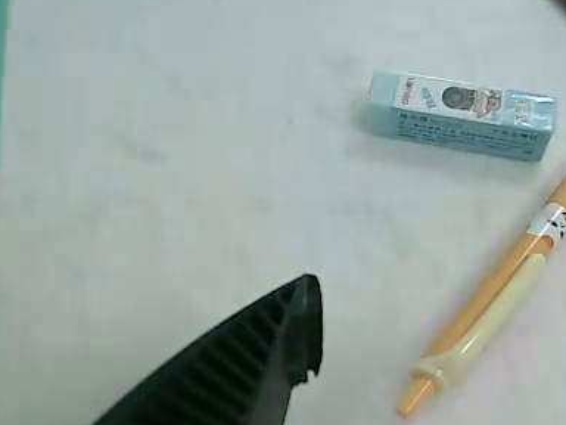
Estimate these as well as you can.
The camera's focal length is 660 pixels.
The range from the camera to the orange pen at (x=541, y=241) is 7 inches.
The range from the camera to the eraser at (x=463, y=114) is 8 inches.
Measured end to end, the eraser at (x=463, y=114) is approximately 2 inches.
